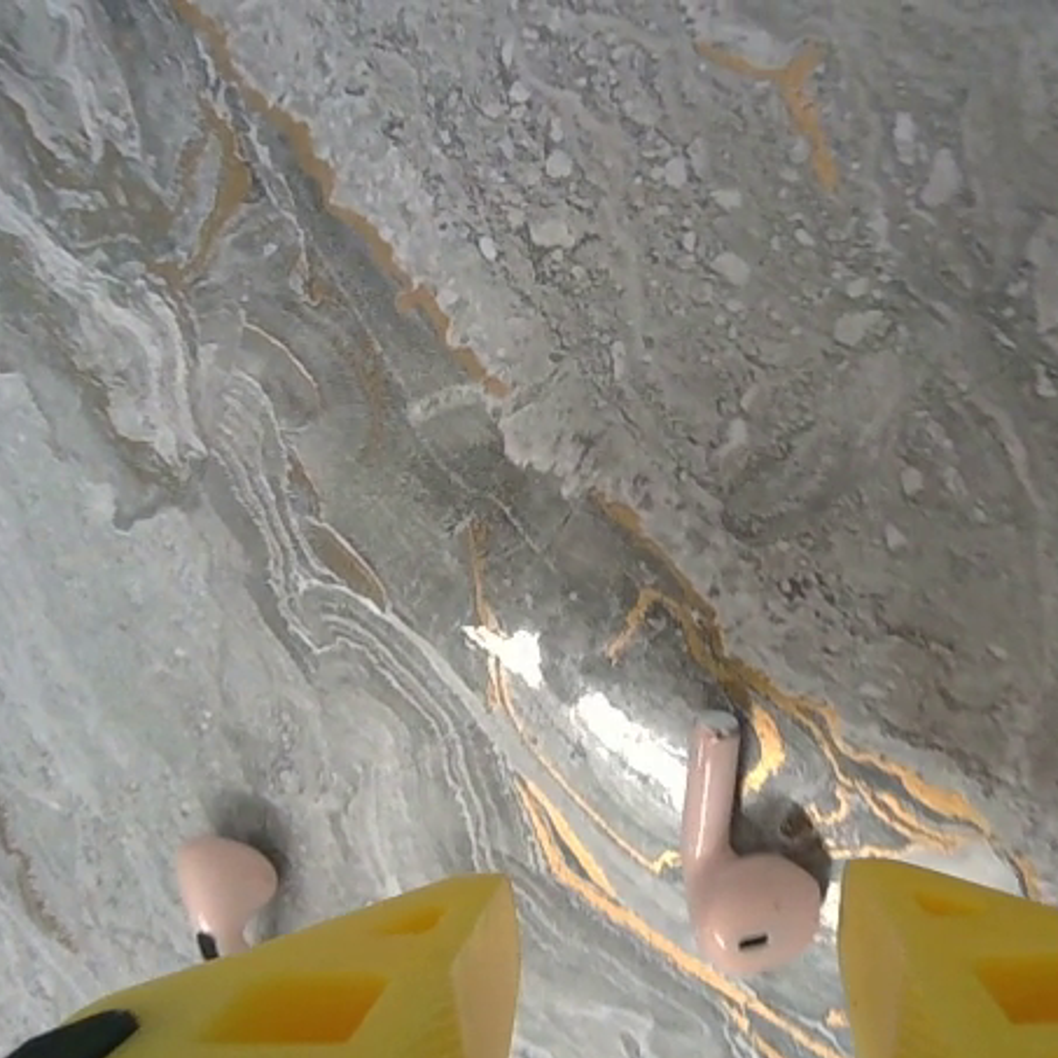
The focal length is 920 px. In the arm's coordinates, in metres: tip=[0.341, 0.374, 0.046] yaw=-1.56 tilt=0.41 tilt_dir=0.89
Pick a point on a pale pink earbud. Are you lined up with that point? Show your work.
Pale pink earbud: pixel (753, 905)
Going straight down, the gripper lands at: (732, 812)
Gap right in the picture ≈ 0.003 m
Gap up in the picture ≈ -0.013 m
Picture right, in the arm's axes = (cos(yaw), sin(yaw)) = (cos(-1.56), sin(-1.56)) = (0.011, -1.000)
Picture up, in the arm's axes = (-sin(yaw), cos(yaw)) = (1.000, 0.011)
Move = gap right × picture right + gap up × picture up = 0.003 × (0.011, -1.000) + (-0.013) × (1.000, 0.011) = (-0.013, -0.003) m
New position = tip + move = (0.341, 0.374) + (-0.013, -0.003) = (0.328, 0.371) m
Length of the move = √((-0.013)² + (-0.003)²) = 0.013 m
Lined up (within 0.02 m)? 0.013 < 0.02, so yes
